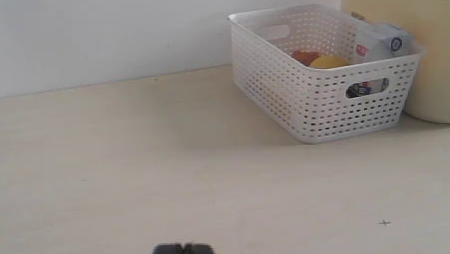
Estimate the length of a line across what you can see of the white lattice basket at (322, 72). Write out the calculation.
True span ≈ 21.9 cm
Opposite edges: (232, 44), (403, 105)
Span in pixels = sqrt((403 - 232)^2 + (105 - 44)^2) = 182 px
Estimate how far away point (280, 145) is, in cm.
54.1
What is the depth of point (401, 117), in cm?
59.1
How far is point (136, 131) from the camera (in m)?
0.576
